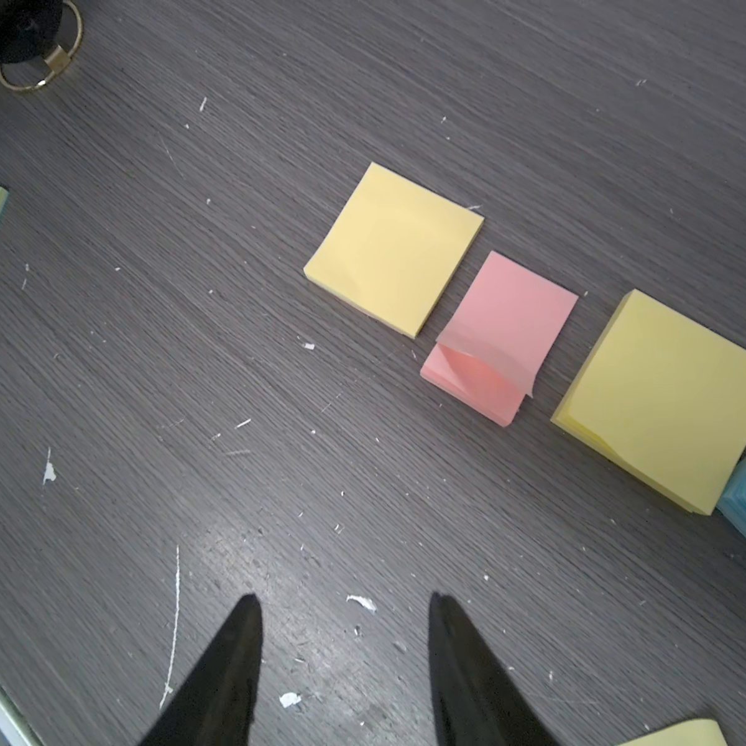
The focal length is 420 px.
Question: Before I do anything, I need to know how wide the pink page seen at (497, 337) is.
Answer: 5.1 centimeters

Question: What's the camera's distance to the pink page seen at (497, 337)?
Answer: 22.2 centimeters

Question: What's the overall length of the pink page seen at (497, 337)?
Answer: 7.8 centimeters

